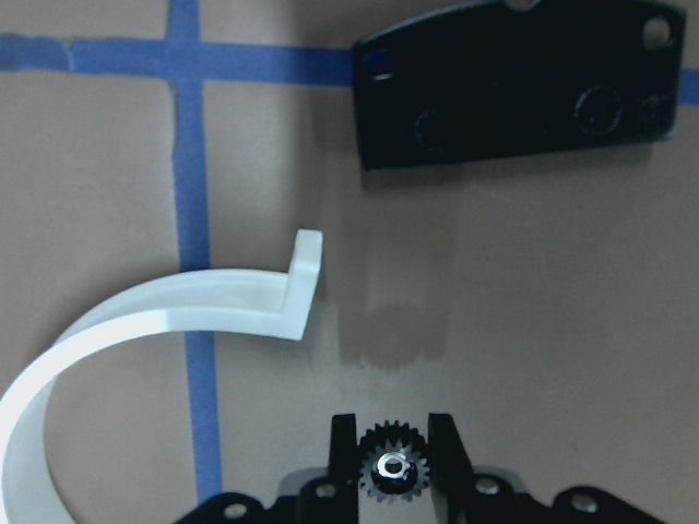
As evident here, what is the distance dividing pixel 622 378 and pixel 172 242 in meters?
0.17

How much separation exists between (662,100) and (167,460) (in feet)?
0.67

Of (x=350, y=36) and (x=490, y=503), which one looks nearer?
(x=490, y=503)

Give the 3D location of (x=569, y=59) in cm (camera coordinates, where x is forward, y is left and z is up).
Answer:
(13.5, -5.8, 5.5)

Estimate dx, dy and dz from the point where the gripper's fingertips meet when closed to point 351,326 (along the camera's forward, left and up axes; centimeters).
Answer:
(1.4, 1.3, 3.6)

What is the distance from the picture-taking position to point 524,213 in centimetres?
16.1

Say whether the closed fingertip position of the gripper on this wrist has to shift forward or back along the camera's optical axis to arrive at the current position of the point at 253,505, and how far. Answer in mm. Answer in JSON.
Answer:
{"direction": "back", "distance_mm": 54}

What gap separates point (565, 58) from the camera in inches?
5.32

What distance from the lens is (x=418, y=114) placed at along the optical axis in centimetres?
13.9

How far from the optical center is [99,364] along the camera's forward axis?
0.18 m

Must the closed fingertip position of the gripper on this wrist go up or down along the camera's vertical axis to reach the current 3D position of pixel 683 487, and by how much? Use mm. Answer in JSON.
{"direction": "down", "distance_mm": 34}

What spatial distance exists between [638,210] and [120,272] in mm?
168

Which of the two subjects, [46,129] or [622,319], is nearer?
[46,129]

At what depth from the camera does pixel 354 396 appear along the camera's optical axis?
18.4cm

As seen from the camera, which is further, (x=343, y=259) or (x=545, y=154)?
(x=343, y=259)

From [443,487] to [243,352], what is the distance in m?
0.08

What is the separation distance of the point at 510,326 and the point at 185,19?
139 millimetres

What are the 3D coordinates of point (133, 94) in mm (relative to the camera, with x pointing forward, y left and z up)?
(145, 62, 49)

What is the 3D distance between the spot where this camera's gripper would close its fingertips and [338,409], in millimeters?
32

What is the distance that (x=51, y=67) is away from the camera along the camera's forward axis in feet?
0.46

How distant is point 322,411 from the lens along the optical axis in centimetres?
18.6

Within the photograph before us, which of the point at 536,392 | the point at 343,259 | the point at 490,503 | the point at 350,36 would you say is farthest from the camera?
the point at 536,392

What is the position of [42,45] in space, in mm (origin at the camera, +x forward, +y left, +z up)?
(139, 86, 60)

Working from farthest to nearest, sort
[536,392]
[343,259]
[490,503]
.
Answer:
[536,392], [343,259], [490,503]

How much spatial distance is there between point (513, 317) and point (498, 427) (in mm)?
47

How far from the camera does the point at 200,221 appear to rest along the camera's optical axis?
159 millimetres

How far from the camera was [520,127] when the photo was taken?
14.1 cm
